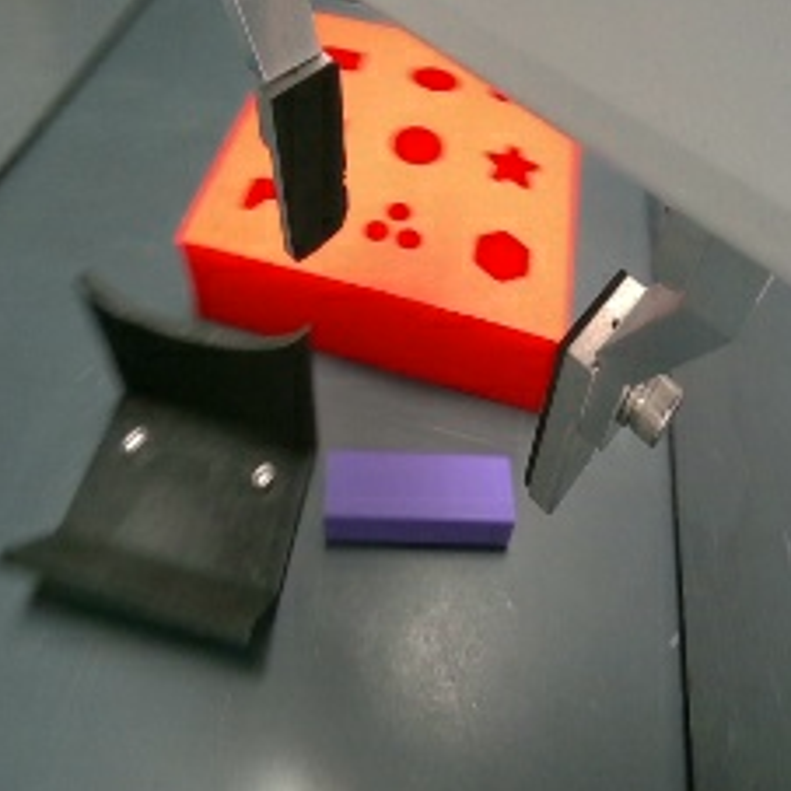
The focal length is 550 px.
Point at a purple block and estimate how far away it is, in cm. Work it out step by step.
Location: (369, 495)
Opposite edges: (326, 496), (511, 502)
Size in the image = √((511 − 326)² + (502 − 496)²) = 185 px
Real size ≈ 9.7 cm
Depth = focal length × real size ÷ size in the image = 550 × 9.7 ÷ 185 = 28.8 cm
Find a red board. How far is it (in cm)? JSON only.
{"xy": [449, 264], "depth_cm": 32.2}
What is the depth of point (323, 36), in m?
0.43
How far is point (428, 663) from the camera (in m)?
0.27
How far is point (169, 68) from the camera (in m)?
0.49
